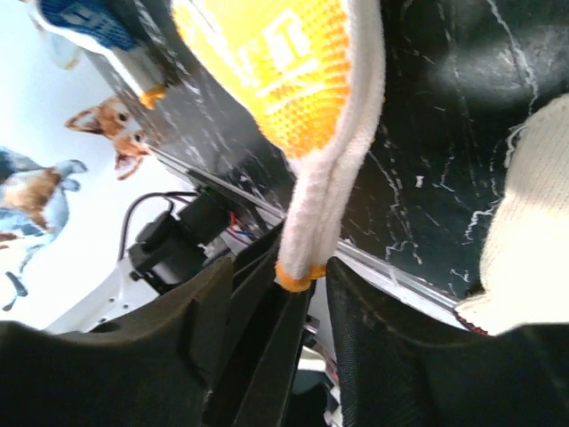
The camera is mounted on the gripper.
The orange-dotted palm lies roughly 83 millimeters from the fingertips.
